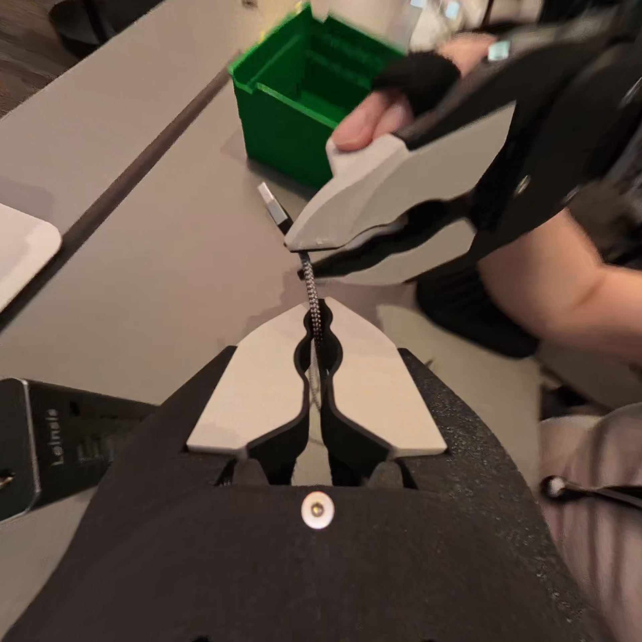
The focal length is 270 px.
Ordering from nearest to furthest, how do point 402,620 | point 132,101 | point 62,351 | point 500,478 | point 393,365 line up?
1. point 402,620
2. point 500,478
3. point 393,365
4. point 62,351
5. point 132,101

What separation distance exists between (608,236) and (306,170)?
220.8 centimetres

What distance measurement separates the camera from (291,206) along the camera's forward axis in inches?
14.70

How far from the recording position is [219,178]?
1.197ft

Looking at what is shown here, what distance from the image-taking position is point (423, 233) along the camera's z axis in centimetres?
12.9

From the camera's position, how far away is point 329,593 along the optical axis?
40mm

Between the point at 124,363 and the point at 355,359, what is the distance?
26.8 centimetres

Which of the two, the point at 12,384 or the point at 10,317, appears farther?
the point at 10,317

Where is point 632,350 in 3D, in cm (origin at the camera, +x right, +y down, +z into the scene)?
(32.7, 3.1, 28.3)

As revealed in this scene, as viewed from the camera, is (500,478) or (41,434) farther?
(41,434)

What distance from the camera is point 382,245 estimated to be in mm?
128

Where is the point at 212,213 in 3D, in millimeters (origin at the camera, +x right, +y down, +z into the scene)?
(-138, -137, 343)

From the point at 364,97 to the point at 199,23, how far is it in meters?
0.326

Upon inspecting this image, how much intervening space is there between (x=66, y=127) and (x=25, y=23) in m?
1.928

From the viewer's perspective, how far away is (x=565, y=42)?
83mm

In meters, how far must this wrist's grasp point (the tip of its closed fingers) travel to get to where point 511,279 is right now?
0.270

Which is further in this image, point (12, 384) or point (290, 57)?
point (290, 57)

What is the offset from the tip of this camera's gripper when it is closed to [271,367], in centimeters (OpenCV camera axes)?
(-1.5, 2.3, -5.8)

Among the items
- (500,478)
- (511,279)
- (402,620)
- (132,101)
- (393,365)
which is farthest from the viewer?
(132,101)

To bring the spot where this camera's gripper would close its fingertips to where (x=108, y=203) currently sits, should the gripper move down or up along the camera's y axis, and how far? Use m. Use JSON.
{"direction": "up", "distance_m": 0.131}

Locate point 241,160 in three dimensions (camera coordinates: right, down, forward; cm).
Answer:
(-11.3, -22.9, 38.4)

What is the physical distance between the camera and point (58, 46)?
1314mm

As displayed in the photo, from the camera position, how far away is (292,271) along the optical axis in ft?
1.113

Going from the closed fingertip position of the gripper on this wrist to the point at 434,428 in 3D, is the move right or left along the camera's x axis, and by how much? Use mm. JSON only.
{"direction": "right", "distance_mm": 30}

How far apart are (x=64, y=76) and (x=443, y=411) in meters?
0.608

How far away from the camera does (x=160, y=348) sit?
275 millimetres

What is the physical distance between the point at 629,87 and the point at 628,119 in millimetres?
17
